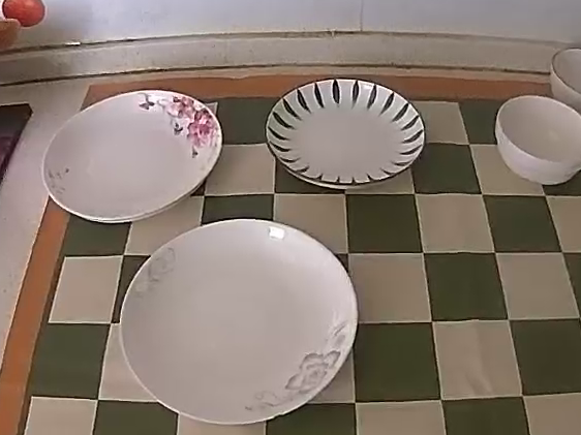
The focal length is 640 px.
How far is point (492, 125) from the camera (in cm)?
76.4
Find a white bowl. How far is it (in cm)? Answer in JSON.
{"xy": [546, 136], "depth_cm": 73.1}
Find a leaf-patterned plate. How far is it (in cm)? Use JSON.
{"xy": [339, 132], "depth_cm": 75.6}
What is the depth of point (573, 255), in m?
0.644
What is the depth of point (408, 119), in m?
0.741
